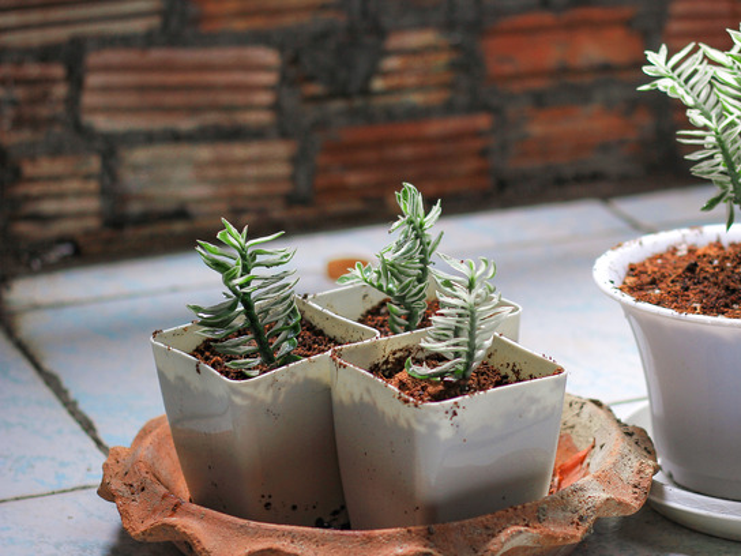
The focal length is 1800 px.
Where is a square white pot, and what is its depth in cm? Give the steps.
Position in the image: (444, 438)
Edges: (338, 449), (559, 427)
Apparent span = √((559 − 338)² + (449 − 427)²) = 222 px
True span ≈ 9.2 cm
Distance from the camera = focal length × true span ÷ apparent span = 1800 × 9.2 ÷ 222 = 74.6 cm
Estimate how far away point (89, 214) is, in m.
1.28
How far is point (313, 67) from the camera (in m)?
1.31
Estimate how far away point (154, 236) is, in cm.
130.9
